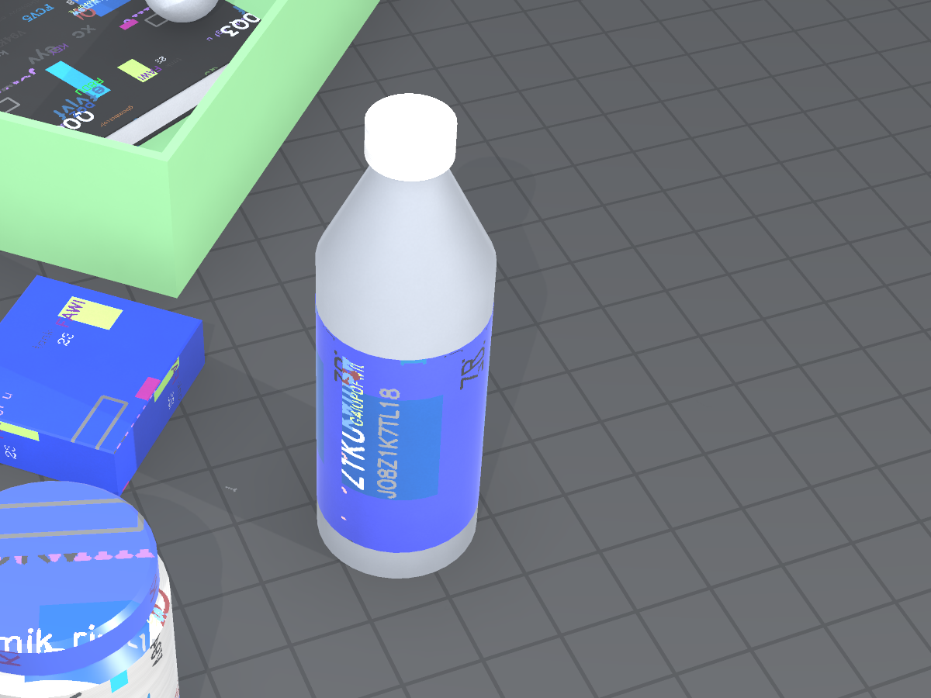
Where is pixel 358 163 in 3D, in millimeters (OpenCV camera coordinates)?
(-51, -88, 934)

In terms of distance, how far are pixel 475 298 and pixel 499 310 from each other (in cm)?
19.6

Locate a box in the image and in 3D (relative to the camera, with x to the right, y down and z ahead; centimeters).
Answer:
(90, 381), at (-14.8, 1.3, 78.3)

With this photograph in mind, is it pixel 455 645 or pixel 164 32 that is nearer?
pixel 455 645

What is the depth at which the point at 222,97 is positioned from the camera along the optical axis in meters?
0.849

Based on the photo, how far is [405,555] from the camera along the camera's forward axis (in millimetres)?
742

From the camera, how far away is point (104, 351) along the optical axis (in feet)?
2.610

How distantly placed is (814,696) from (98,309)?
12.82 inches

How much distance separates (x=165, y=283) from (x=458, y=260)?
0.234 m

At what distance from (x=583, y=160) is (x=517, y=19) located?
0.395 feet

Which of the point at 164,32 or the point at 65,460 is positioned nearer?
the point at 65,460

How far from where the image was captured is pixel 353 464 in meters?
0.714

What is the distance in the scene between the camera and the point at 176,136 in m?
0.821

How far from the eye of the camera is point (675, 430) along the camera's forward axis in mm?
816

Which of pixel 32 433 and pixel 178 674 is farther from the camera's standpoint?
pixel 32 433

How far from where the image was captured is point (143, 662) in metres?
0.618

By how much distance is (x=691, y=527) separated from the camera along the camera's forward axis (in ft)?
2.550

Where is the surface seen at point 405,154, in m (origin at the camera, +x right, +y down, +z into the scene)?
(-0.019, -0.062, 0.632)
